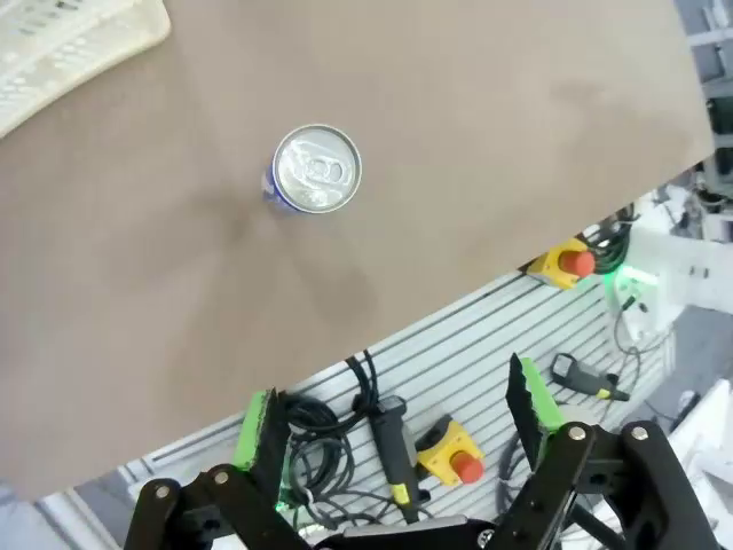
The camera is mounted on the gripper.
Prompt: What's the z-distance of pixel 138,156 from the camera? I need it in millimeters. Number only.
Response: 309

Prompt: Looking at this photo, what's the depth of pixel 504,219? I need it in millimeters. Number only.
Response: 427

Prompt: If you measured straight from pixel 16,183 to pixel 138,156 with a ruler, what would you get? I need it in millimeters. Number only.
Response: 130

Prompt: which is deeper pixel 247,85 or pixel 259,419
Response: pixel 247,85

Prompt: How far does the camera sit from pixel 16,183? I need it in millimeters. Number only.
Response: 273

Prompt: Depth of pixel 536,146 from the viewer? I need it in millimeters. Number only.
Response: 424

